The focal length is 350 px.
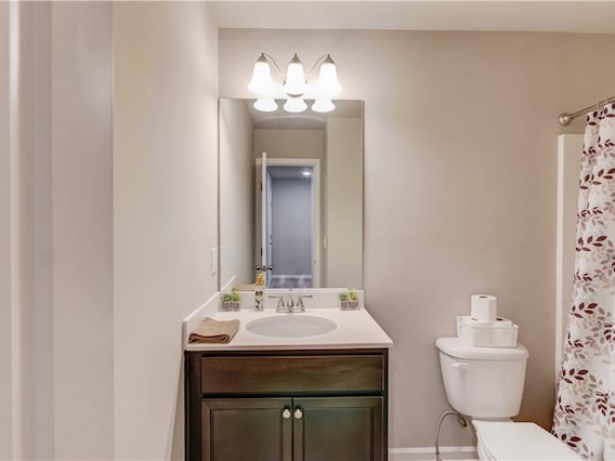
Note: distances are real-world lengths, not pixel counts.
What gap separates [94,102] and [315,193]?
166cm

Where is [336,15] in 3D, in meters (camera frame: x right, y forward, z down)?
(0.15, 1.84, -1.14)

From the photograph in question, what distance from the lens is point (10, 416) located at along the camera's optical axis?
0.30 metres

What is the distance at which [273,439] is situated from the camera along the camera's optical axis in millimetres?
1426

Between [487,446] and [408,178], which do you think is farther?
[408,178]

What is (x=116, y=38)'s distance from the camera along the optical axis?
792 mm

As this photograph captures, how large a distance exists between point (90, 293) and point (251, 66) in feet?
6.13

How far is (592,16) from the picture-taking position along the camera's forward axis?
72.9 inches

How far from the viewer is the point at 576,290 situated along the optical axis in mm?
1794

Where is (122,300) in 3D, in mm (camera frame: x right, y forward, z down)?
(-439, 821, 166)

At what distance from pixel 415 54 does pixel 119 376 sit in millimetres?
2079

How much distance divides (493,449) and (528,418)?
27.8 inches

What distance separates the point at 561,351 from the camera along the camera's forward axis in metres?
1.98

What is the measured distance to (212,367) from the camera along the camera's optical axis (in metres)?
1.43

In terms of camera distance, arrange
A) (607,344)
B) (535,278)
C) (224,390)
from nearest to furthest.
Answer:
(224,390) < (607,344) < (535,278)

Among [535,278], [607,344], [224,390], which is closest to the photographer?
[224,390]

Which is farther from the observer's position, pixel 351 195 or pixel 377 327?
pixel 351 195

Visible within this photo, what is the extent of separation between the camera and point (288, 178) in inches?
80.0

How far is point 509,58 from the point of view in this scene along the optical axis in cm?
200

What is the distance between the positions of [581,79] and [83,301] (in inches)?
104

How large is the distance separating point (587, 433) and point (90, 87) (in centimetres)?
242

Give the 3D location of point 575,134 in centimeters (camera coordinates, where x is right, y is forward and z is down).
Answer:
(154, 199, -55)

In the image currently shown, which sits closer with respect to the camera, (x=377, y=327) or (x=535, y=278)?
(x=377, y=327)
